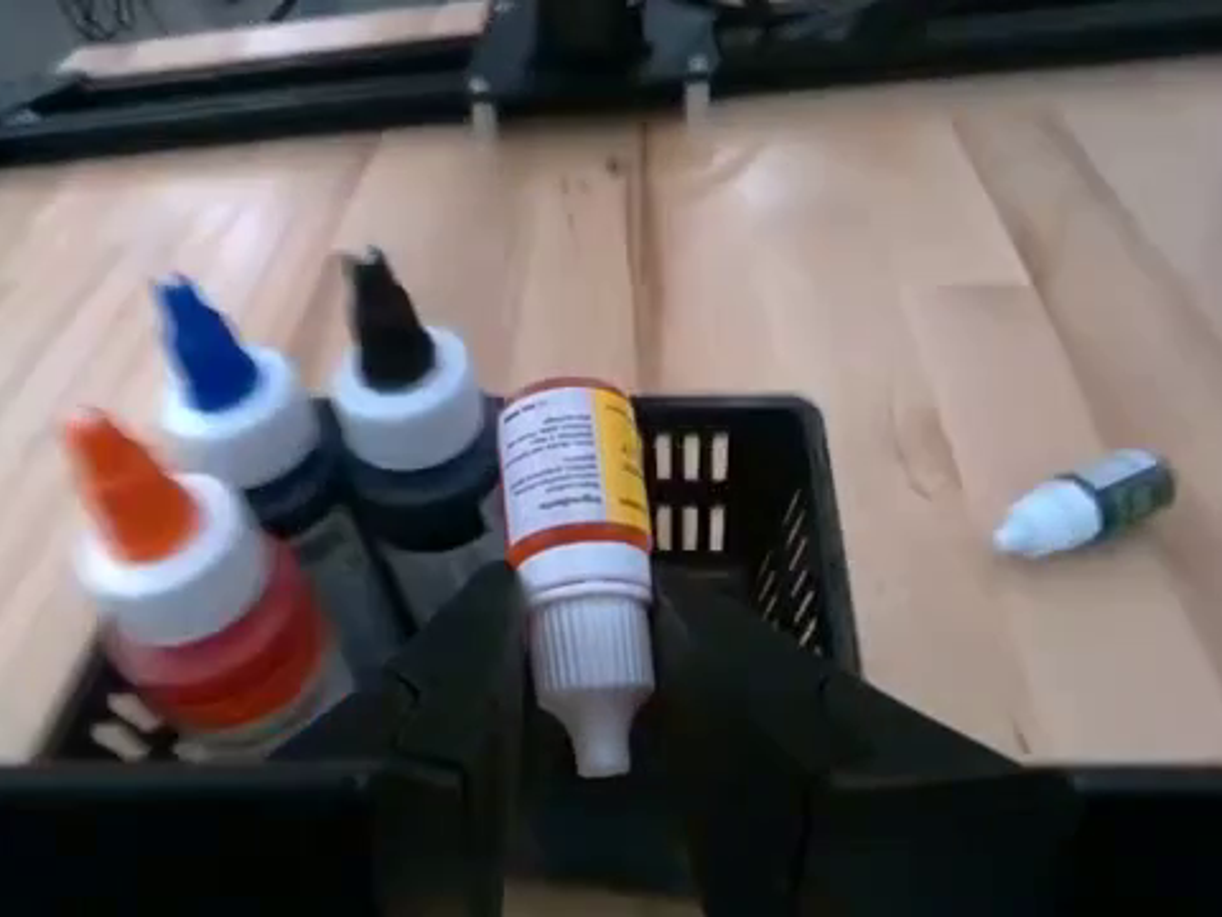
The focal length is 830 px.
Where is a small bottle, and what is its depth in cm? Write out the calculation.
Location: (574, 497)
Edges: (566, 381), (598, 777)
Apparent size = √((598 − 566)² + (777 − 381)²) = 397 px
Actual size ≈ 5.2 cm
Distance from the camera = focal length × actual size ÷ apparent size = 830 × 5.2 ÷ 397 = 10.9 cm
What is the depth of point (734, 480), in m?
0.205
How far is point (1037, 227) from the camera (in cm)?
31.2
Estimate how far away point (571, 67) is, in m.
0.410
